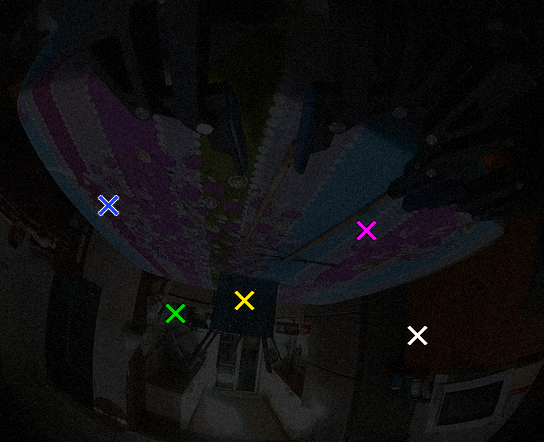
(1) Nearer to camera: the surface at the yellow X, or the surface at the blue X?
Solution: surface at the blue X
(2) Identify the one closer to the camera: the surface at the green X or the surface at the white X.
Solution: surface at the white X
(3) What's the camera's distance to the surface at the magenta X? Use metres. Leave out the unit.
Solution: 0.232
